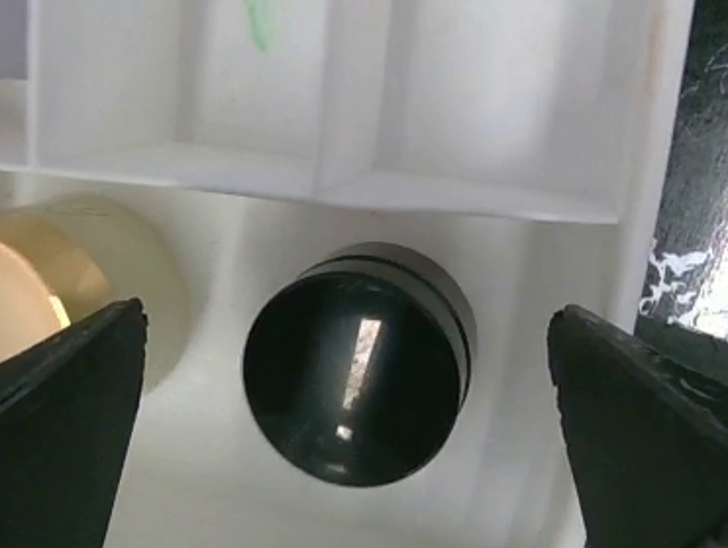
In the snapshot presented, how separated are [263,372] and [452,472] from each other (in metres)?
0.06

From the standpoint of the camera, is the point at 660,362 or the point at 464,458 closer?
the point at 660,362

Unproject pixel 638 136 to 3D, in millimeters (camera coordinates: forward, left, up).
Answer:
(138, -50, 25)

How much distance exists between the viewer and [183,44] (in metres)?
0.17

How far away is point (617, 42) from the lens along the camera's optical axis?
15.2 cm

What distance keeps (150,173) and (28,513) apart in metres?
0.06

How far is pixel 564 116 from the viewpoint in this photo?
0.16 meters

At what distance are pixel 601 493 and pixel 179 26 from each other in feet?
0.43

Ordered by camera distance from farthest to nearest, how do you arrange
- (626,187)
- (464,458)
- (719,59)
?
1. (719,59)
2. (464,458)
3. (626,187)

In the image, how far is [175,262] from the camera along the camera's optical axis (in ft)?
0.61

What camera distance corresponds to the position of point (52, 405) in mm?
104

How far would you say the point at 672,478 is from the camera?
9.5 centimetres

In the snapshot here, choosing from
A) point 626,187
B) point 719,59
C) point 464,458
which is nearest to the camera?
point 626,187

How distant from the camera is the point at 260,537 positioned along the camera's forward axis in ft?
0.61

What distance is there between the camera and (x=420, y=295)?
15.2cm

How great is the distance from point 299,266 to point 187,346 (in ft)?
0.12

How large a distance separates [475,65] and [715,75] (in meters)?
0.22

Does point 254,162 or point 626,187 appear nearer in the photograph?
point 626,187

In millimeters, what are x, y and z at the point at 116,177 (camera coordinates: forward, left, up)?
(129, 42, 16)

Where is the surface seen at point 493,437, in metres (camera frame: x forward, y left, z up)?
(0.179, -0.030, -0.037)

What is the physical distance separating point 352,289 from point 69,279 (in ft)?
0.19

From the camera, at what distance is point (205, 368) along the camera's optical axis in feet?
0.63

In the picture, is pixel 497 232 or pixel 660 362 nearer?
pixel 660 362
